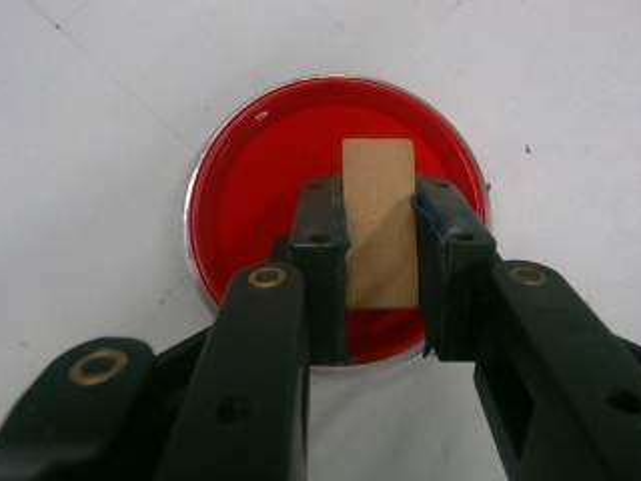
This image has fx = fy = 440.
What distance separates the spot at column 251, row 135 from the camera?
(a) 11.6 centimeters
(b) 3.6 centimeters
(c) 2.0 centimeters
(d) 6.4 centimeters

a

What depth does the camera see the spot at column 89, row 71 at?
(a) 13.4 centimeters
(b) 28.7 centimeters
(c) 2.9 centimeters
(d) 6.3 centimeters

a

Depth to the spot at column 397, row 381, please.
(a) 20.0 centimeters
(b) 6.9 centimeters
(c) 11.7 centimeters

c

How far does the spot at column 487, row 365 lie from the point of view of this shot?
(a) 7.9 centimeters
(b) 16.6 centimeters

a

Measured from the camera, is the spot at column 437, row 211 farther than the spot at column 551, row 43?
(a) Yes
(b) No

b

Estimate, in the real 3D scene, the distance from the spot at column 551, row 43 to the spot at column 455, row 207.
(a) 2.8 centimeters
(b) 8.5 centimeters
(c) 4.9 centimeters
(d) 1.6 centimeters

b

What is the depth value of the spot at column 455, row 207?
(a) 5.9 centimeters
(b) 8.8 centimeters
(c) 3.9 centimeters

b

